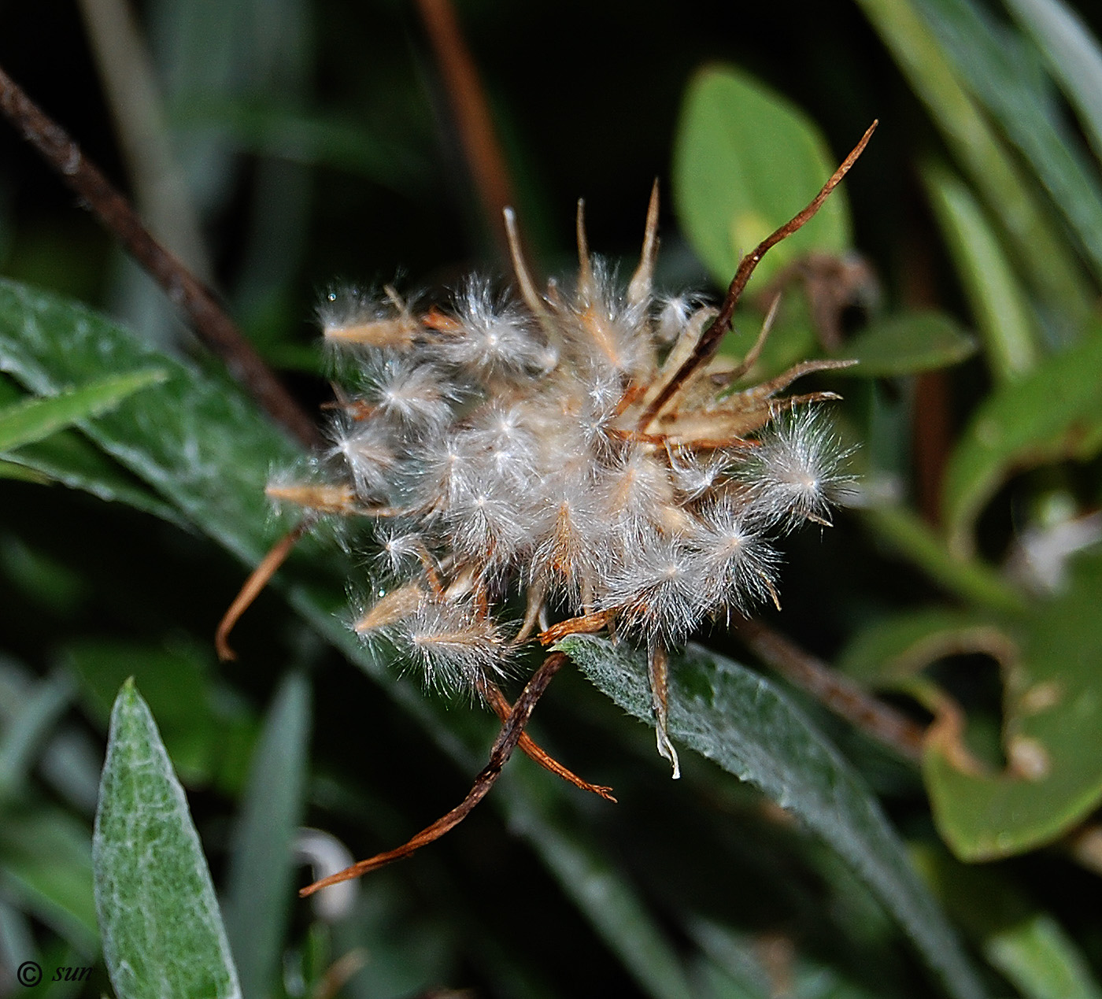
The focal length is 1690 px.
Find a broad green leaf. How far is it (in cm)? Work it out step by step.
Pixel: (751, 175)
Endpoints: (707, 71), (788, 263)
Apparent size = √((788 − 707)² + (263 − 71)²) = 208 px
Physical size ≈ 1.3 cm
Distance from the camera = focal length × physical size / apparent size = 1690 × 1.3 / 208 = 10.6 cm
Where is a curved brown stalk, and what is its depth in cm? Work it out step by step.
Pixel: (741, 283)
Endpoints: (639, 427), (878, 120)
Apparent size = √((878 − 639)² + (427 − 120)²) = 389 px
Physical size ≈ 1.6 cm
Distance from the camera = focal length × physical size / apparent size = 1690 × 1.6 / 389 = 7.0 cm
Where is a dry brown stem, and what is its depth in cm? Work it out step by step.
Pixel: (475, 790)
Endpoints: (305, 897), (565, 656)
Apparent size = √((565 − 305)² + (897 − 656)²) = 355 px
Physical size ≈ 1.5 cm
Distance from the camera = focal length × physical size / apparent size = 1690 × 1.5 / 355 = 7.1 cm
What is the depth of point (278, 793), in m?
0.095
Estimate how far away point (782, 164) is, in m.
0.102
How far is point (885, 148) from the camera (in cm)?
13.6
